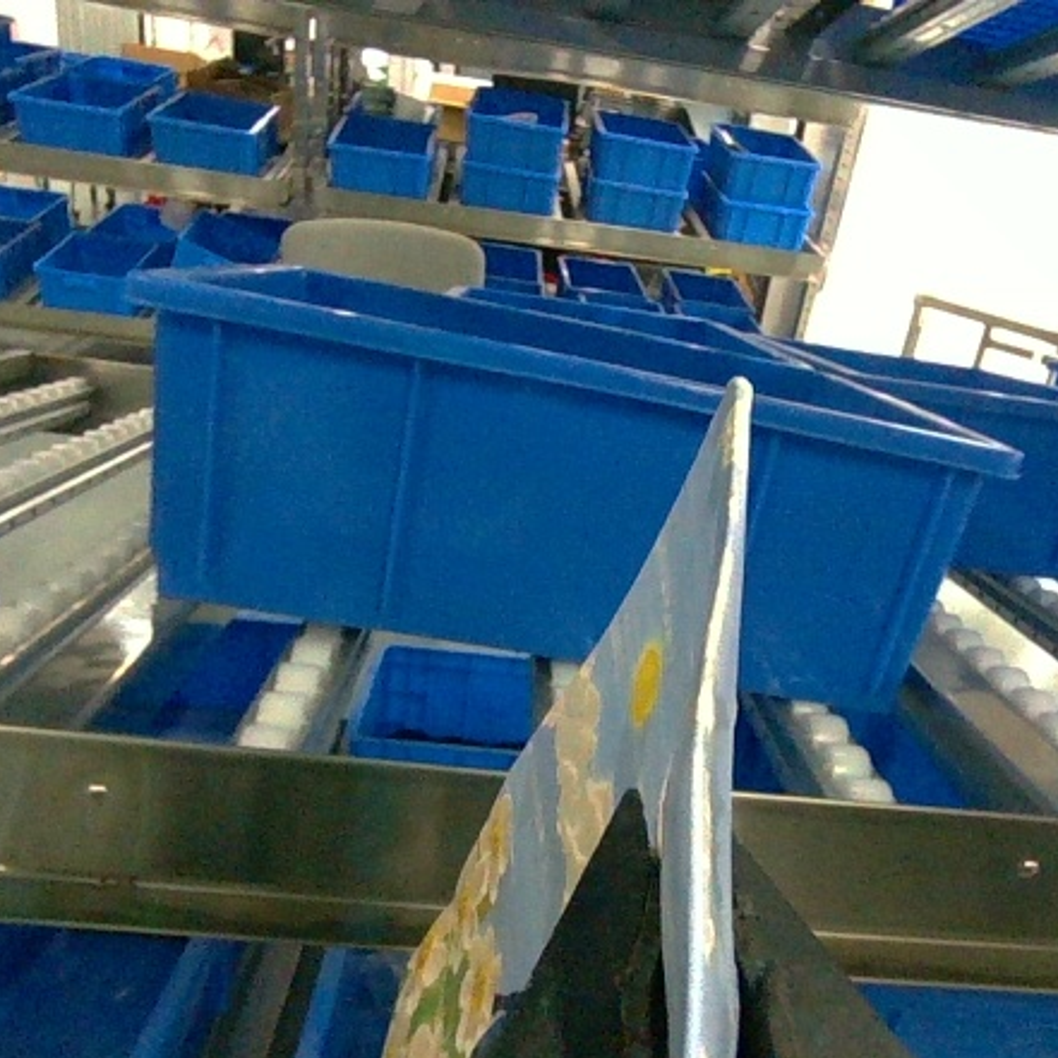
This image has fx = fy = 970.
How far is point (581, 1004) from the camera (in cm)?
6.8
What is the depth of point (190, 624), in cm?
60.9
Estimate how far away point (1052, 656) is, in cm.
87.0
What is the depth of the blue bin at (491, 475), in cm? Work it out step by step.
True size ≈ 44.7 cm
Edge pixels: (157, 419), (952, 554)
Size in the image = sqrt((952 - 157)^2 + (554 - 419)^2) = 806 px
Depth = focal length * true size / size in the image = 970 * 44.7 / 806 = 53.8 cm
